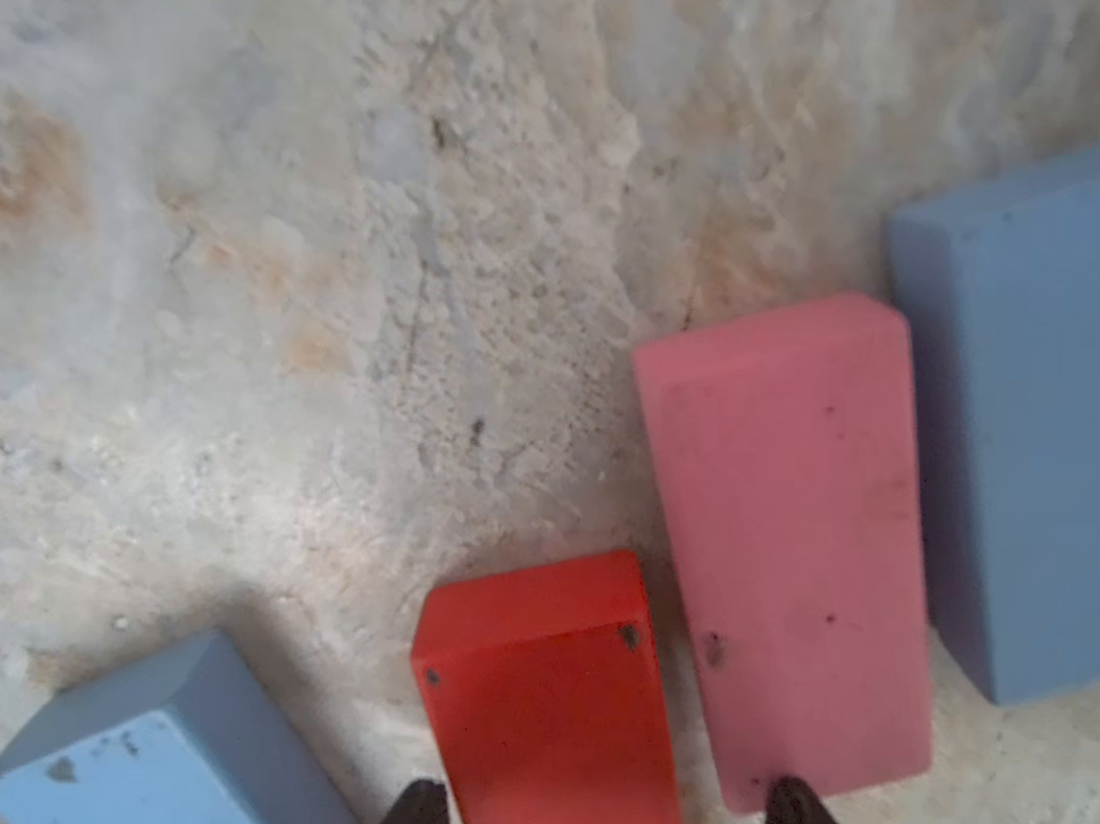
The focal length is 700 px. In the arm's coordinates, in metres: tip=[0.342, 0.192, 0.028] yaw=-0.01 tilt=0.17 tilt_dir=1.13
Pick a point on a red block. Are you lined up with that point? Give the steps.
Red block: pixel (534, 648)
Where the gripper would land: (602, 807)
Offset right in the image ≈ -0.008 m
Offset up in the image ≈ 0.027 m
Image right, in the arm's axes = (cos(yaw), sin(yaw)) = (cos(-0.01), sin(-0.01)) = (1.000, -0.010)
Image up, in the arm's axes = (-sin(yaw), cos(yaw)) = (0.010, 1.000)
Move = offset right × image right + offset up × image up = -0.008 × (1.000, -0.010) + 0.027 × (0.010, 1.000) = (-0.008, 0.027) m
New position = tip + move = (0.342, 0.192) + (-0.008, 0.027) = (0.334, 0.219) m
Distance to move = √((-0.008)² + 0.027²) = 0.028 m
Lined up (within 0.02 m)? 0.028 ≥ 0.02, so no
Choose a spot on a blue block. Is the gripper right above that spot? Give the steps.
Blue block: pixel (158, 782)
Where the gripper would land: (602, 807)
Offset right in the image ≈ -0.057 m
Offset up in the image ≈ 0.006 m
Image right, in the arm's axes = (cos(yaw), sin(yaw)) = (cos(-0.01), sin(-0.01)) = (1.000, -0.010)
Image up, in the arm's axes = (-sin(yaw), cos(yaw)) = (0.010, 1.000)
Move = offset right × image right + offset up × image up = -0.057 × (1.000, -0.010) + 0.006 × (0.010, 1.000) = (-0.057, 0.007) m
New position = tip + move = (0.342, 0.192) + (-0.057, 0.007) = (0.285, 0.199) m
Distance to move = √((-0.057)² + 0.007²) = 0.057 m
Lined up (within 0.02 m)? 0.057 ≥ 0.02, so no
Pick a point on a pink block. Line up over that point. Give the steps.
Pink block: pixel (777, 400)
Where the gripper would land: (602, 807)
Offset right in the image ≈ 0.018 m
Offset up in the image ≈ 0.054 m
Image right, in the arm's axes = (cos(yaw), sin(yaw)) = (cos(-0.01), sin(-0.01)) = (1.000, -0.010)
Image up, in the arm's axes = (-sin(yaw), cos(yaw)) = (0.010, 1.000)
Move = offset right × image right + offset up × image up = 0.018 × (1.000, -0.010) + 0.054 × (0.010, 1.000) = (0.019, 0.054) m
New position = tip + move = (0.342, 0.192) + (0.019, 0.054) = (0.361, 0.246) m
Distance to move = √(0.019² + 0.054²) = 0.057 m
Lined up before moving (within 0.02 m)? 0.057 ≥ 0.02, so no
